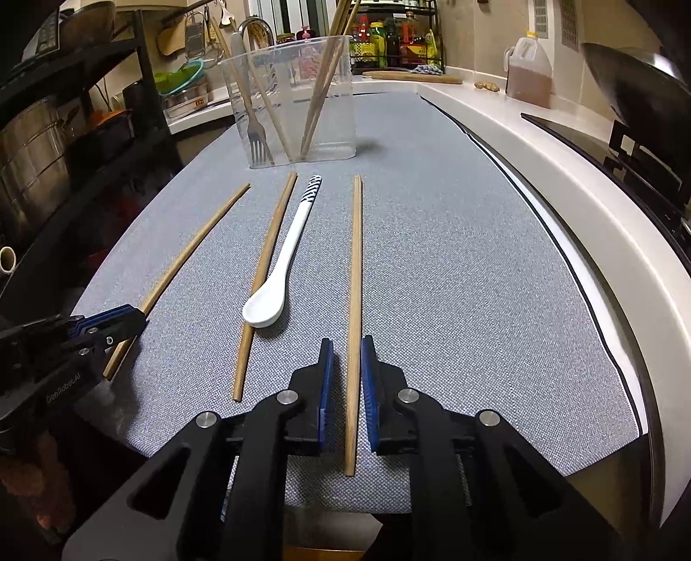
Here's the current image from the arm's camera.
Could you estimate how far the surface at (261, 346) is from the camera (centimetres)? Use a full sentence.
Relative to the camera, the surface at (261, 346) sits at a depth of 13.5 centimeters.
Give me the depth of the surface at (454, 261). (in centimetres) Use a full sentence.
From the lens, the surface at (454, 261) is about 16.4 centimeters away.
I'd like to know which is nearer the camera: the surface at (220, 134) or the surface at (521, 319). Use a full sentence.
The surface at (220, 134) and the surface at (521, 319) differ in depth, and the closer of them is the surface at (521, 319).
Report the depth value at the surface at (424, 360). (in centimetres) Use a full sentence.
Relative to the camera, the surface at (424, 360) sits at a depth of 12.2 centimeters.
